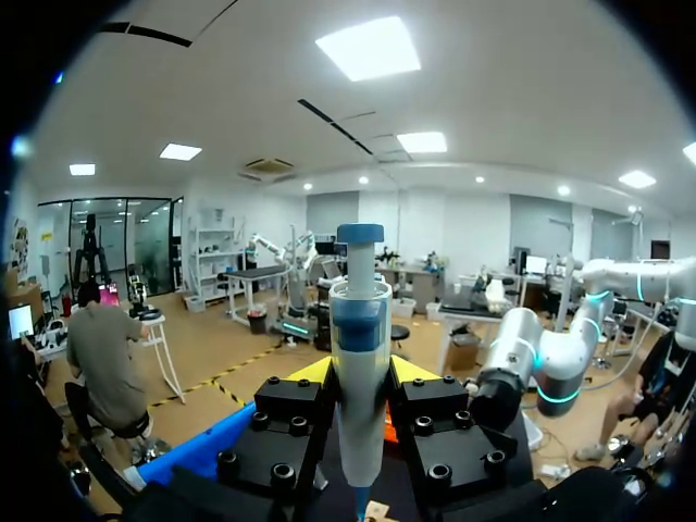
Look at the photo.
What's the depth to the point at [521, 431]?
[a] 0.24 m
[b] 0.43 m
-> [b] 0.43 m
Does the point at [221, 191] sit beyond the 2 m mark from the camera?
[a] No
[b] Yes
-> [b] Yes
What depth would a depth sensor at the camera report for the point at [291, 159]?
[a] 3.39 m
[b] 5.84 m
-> [a] 3.39 m
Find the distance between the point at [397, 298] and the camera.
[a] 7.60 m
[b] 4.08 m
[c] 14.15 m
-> [b] 4.08 m
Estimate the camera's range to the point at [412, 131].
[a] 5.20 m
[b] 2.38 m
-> [b] 2.38 m
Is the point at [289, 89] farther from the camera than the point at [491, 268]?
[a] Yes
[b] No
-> [b] No
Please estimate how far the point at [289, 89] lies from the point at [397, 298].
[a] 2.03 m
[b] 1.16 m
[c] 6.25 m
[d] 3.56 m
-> [d] 3.56 m
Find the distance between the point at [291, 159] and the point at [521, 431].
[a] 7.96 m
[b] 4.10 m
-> [b] 4.10 m
